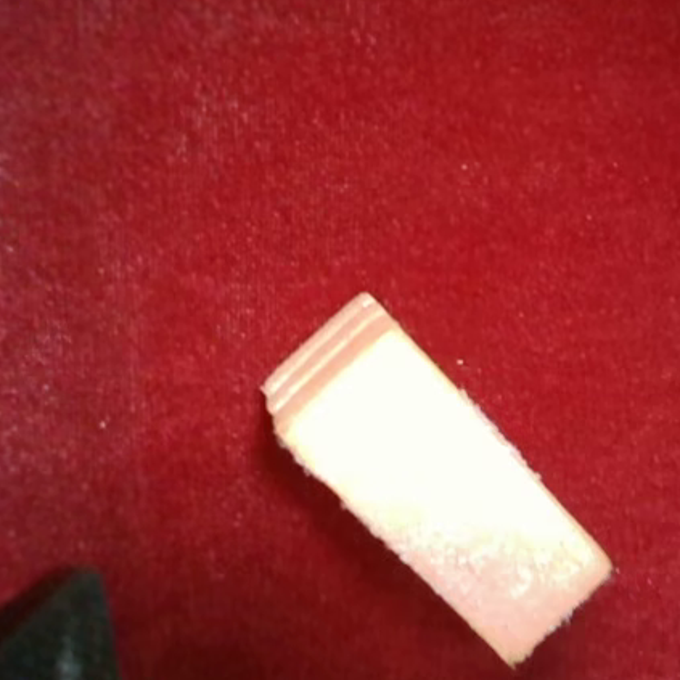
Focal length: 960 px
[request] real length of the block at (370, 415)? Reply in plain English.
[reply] It's 0.070 m long.
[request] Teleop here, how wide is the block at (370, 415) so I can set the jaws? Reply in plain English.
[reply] I'd say 0.027 m.
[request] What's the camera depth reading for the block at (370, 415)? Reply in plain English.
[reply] I'd say 0.158 m.
